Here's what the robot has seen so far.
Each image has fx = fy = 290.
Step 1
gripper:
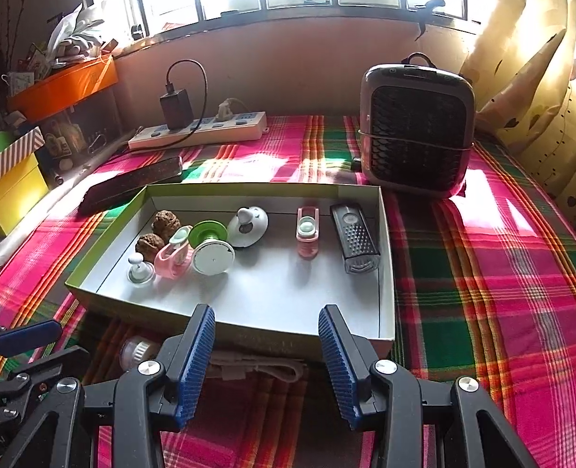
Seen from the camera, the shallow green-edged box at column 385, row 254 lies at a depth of 194 mm.
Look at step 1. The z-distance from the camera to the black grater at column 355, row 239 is 211 mm.
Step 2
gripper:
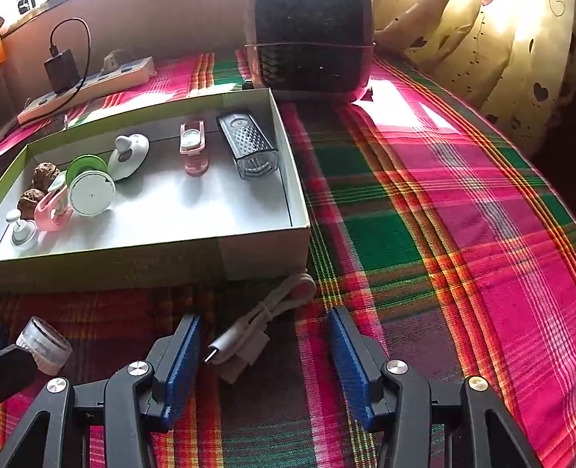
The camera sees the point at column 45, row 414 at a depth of 44 mm.
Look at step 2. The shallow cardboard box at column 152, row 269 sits 119 mm from the camera.
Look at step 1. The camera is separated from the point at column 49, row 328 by 141 mm.
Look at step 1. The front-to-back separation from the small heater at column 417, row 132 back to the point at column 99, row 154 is 274 mm.
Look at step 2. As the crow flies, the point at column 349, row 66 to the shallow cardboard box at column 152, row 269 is 228 mm.
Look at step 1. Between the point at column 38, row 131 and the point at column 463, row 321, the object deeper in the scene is the point at column 38, row 131.
